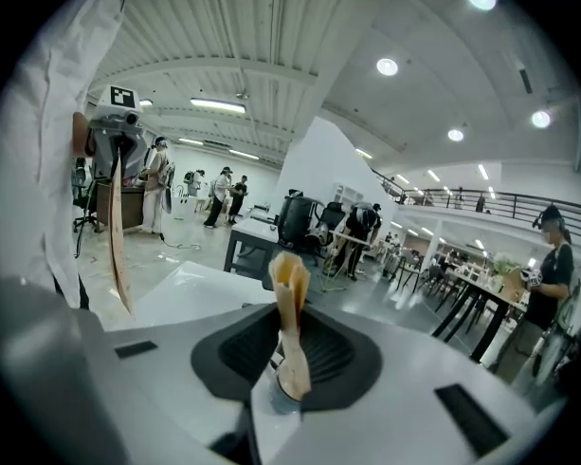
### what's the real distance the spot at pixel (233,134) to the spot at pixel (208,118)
1.17 m

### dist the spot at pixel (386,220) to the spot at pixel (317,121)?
3.82 m

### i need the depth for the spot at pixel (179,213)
3.17 m

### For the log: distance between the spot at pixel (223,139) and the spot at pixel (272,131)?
2.24 m

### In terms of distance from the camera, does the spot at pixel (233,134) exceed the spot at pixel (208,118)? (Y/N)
Y

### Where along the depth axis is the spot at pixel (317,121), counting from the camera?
3.15 m

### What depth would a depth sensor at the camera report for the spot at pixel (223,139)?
4.18 m

